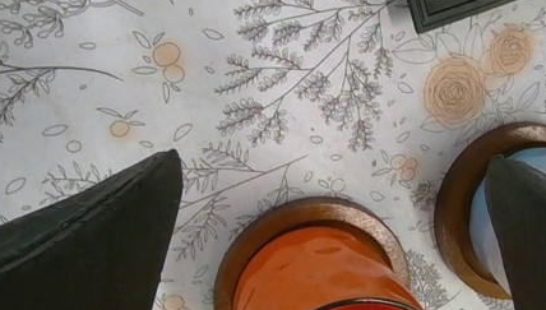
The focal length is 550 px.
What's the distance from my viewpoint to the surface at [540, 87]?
Approx. 0.308 m
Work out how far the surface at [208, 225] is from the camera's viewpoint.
Approx. 0.296 m
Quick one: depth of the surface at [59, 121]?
Approx. 0.271 m
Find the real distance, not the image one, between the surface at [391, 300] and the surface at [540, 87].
Approx. 0.174 m
